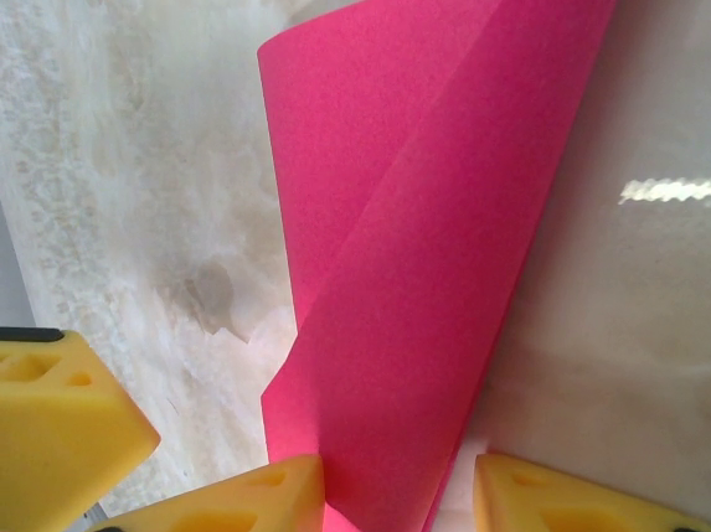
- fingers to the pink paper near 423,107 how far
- 3 in.
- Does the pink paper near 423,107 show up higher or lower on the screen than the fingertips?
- Higher.
